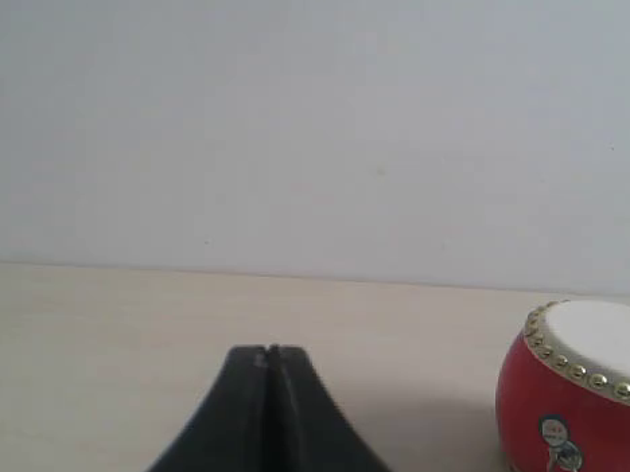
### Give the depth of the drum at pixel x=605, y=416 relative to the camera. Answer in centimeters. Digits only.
39.2

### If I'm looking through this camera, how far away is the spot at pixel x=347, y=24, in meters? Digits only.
0.617

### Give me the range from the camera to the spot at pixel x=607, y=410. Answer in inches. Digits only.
15.4

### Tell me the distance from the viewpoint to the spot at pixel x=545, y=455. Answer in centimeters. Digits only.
41.7

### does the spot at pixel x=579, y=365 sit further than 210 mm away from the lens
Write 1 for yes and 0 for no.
1

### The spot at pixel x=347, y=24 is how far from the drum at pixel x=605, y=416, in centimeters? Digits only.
39.6

